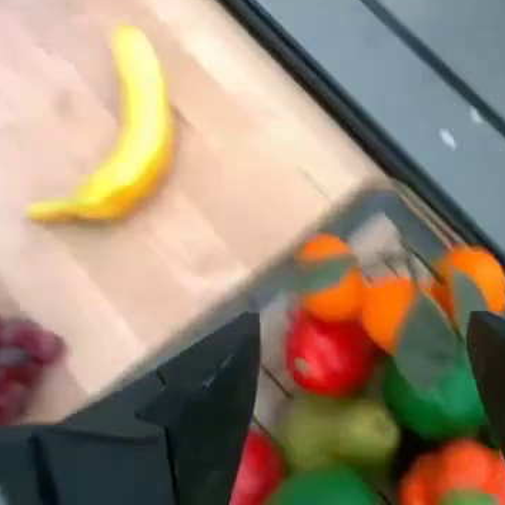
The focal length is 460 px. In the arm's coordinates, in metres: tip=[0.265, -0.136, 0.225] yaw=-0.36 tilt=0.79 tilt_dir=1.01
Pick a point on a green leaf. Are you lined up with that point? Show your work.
Green leaf: pixel (428, 341)
Going straight down, the gripper lands at: (267, 408)
Error right in the image ≈ 0.063 m
Error up in the image ≈ 0.022 m
Image right, in the arm's axes = (cos(yaw), sin(yaw)) = (cos(-0.36), sin(-0.36)) = (0.936, -0.352)
Image up, in the arm's axes = (-sin(yaw), cos(yaw)) = (0.352, 0.936)
Move = error right × image right + error up × image up = 0.063 × (0.936, -0.352) + 0.022 × (0.352, 0.936) = (0.067, -0.002) m
New position = tip + move = (0.265, -0.136) + (0.067, -0.002) = (0.332, -0.138) m
Distance to move = √(0.067² + (-0.002)²) = 0.067 m
Lined up (within 0.02 m)? 0.067 ≥ 0.02, so no
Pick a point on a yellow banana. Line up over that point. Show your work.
Yellow banana: pixel (124, 179)
Going straight down, the gripper lands at: (267, 408)
Error right in the image ≈ -0.116 m
Error up in the image ≈ 0.155 m
Image right, in the arm's axes = (cos(yaw), sin(yaw)) = (cos(-0.36), sin(-0.36)) = (0.936, -0.352)
Image up, in the arm's axes = (-sin(yaw), cos(yaw)) = (0.352, 0.936)
Move = error right × image right + error up × image up = -0.116 × (0.936, -0.352) + 0.155 × (0.352, 0.936) = (-0.054, 0.186) m
New position = tip + move = (0.265, -0.136) + (-0.054, 0.186) = (0.211, 0.050) m
Distance to move = √((-0.054)² + 0.186²) = 0.194 m
Lined up before the move (within 0.02 m)? 0.194 ≥ 0.02, so no
